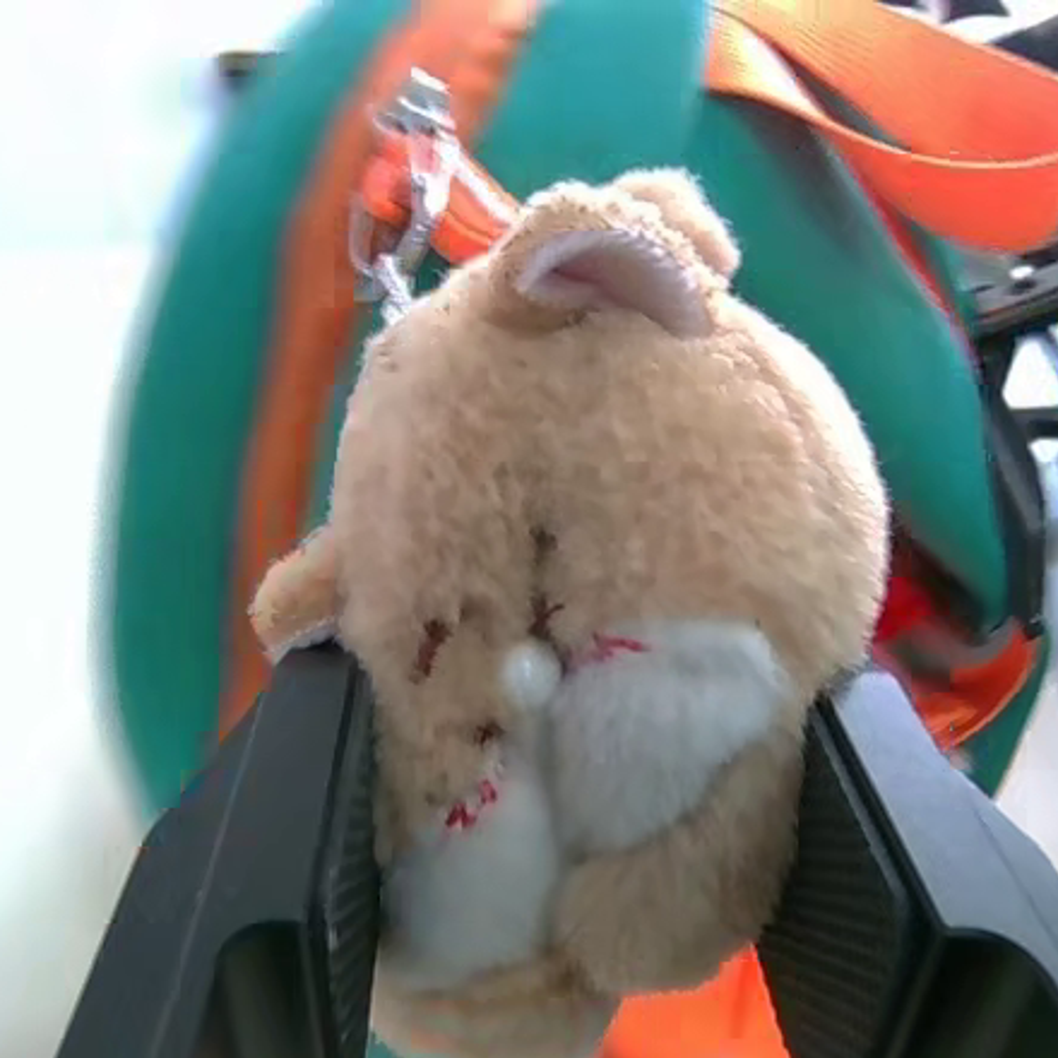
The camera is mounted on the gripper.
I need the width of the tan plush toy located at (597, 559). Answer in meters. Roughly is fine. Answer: 0.05 meters
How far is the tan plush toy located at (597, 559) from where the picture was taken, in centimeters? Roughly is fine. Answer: 8 centimeters
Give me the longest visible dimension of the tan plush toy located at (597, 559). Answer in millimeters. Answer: 67 millimeters
